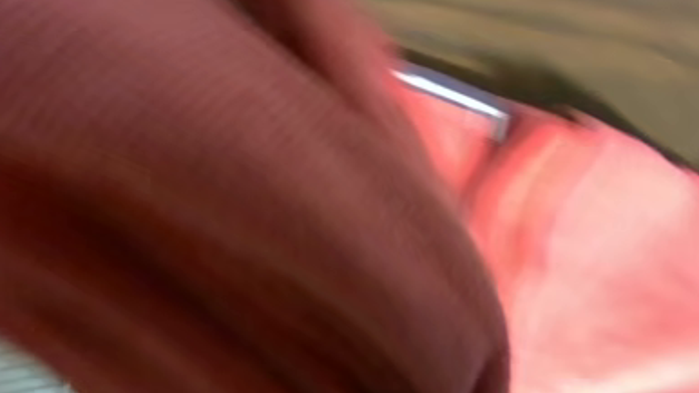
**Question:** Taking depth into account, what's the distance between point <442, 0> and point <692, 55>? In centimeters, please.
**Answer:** 14.4

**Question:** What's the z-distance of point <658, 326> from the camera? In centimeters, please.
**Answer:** 26.9

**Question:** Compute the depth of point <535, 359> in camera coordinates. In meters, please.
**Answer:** 0.244

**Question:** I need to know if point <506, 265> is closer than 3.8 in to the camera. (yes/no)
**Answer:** No.

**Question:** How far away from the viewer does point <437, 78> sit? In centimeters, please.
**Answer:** 23.1

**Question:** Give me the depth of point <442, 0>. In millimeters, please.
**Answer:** 235

